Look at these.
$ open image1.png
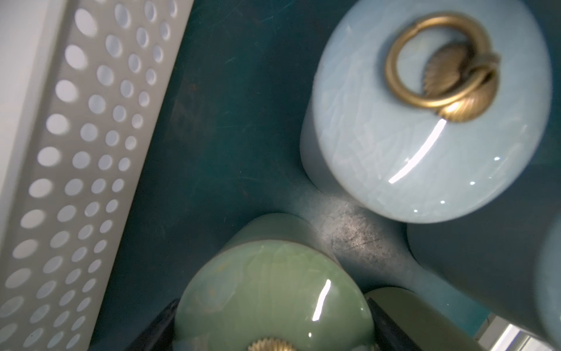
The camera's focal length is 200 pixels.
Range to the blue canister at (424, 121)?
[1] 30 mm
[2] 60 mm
2
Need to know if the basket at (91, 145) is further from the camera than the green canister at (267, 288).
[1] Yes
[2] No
1
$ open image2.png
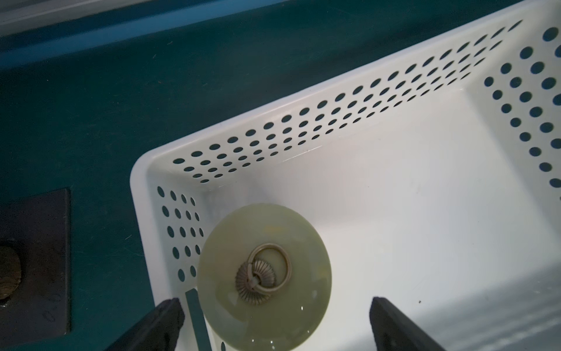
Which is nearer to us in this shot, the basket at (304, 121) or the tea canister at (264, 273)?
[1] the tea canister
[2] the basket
1
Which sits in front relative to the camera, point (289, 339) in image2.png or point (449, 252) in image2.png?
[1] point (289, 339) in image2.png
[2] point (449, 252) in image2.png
1
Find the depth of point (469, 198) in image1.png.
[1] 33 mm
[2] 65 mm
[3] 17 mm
2
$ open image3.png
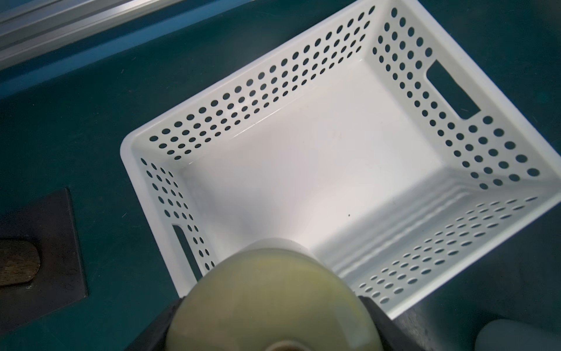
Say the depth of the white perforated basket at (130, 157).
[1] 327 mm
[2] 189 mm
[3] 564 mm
2
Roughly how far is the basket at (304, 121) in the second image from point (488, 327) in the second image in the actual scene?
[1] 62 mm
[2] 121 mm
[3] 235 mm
3
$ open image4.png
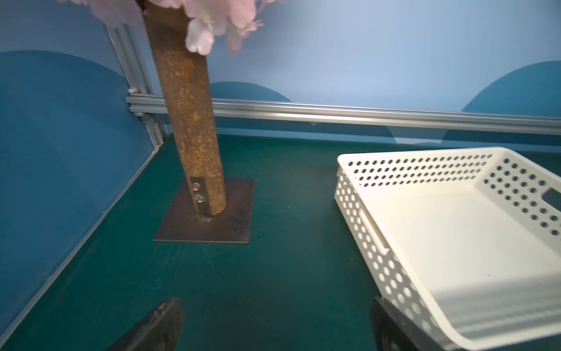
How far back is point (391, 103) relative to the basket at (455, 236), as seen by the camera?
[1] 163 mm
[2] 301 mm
1
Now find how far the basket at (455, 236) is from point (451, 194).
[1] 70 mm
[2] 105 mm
2
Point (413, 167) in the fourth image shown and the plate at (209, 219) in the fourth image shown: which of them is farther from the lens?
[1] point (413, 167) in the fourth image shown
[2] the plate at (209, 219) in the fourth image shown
1
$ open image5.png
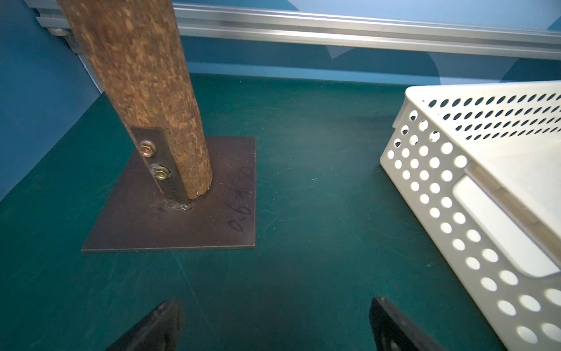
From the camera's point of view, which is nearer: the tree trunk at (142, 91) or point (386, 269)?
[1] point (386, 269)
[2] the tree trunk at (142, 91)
2
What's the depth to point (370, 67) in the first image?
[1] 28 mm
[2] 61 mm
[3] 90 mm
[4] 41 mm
2
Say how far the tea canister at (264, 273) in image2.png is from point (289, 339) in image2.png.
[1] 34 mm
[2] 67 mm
1
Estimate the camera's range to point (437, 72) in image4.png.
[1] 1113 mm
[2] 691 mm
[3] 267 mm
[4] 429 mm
4
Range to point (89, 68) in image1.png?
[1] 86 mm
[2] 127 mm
1
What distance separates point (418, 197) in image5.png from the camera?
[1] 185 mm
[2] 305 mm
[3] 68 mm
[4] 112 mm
1
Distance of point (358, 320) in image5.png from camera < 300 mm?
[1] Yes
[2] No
1
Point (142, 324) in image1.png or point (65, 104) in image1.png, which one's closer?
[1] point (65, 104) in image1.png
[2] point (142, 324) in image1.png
1
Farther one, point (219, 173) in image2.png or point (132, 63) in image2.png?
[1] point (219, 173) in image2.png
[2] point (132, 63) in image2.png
2
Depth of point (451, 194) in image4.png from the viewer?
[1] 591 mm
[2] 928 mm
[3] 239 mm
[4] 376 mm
4
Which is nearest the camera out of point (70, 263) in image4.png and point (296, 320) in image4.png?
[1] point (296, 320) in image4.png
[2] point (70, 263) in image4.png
1
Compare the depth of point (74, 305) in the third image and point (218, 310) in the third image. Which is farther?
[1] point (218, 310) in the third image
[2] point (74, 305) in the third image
2
